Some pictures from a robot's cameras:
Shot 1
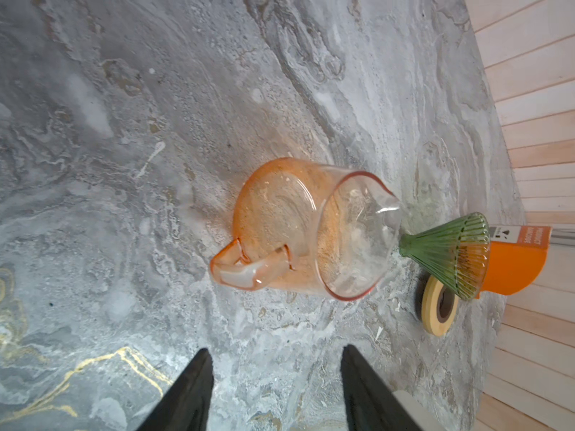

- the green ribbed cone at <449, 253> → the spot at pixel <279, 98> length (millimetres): 229
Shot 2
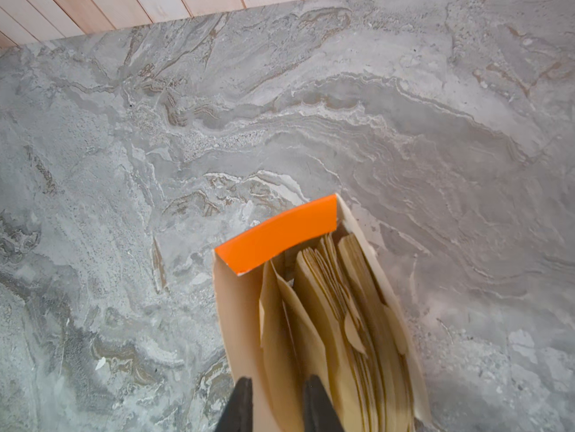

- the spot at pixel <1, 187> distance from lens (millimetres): 394
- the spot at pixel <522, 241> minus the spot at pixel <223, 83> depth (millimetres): -127
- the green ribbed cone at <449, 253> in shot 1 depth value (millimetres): 263
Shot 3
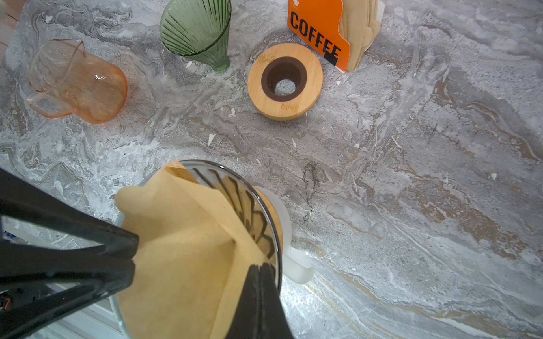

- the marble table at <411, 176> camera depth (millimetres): 227
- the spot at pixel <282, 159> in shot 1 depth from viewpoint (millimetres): 204
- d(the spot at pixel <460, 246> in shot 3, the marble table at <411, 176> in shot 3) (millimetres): 83
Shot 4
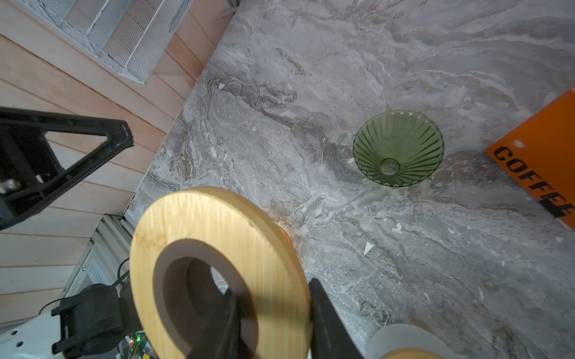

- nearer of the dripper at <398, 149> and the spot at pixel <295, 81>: dripper at <398, 149>
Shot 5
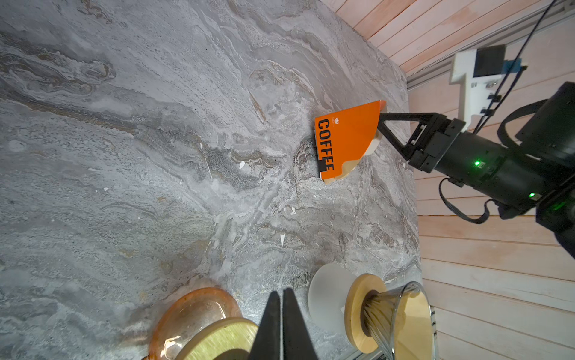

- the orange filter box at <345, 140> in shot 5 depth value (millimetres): 361
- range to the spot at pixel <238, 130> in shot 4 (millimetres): 466
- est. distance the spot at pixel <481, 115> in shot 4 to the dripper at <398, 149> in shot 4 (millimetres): 128
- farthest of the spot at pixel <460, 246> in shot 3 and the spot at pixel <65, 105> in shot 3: spot at pixel <65, 105> in shot 3
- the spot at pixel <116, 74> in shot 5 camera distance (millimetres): 226
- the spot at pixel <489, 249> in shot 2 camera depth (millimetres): 192
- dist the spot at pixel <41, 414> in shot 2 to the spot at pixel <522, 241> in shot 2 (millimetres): 408
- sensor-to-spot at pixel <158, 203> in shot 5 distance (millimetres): 239
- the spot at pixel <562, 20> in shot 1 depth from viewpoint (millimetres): 378
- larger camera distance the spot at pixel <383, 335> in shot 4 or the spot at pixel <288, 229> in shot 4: spot at pixel <288, 229> in shot 4
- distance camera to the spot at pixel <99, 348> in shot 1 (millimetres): 145
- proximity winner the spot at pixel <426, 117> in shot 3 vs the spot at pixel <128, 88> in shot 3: spot at pixel <426, 117> in shot 3
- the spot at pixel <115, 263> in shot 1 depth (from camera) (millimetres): 148
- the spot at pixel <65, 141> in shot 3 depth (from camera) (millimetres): 353
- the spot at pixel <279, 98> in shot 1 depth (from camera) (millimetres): 211
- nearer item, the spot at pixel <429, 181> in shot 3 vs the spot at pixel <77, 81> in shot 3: spot at pixel <429, 181> in shot 3
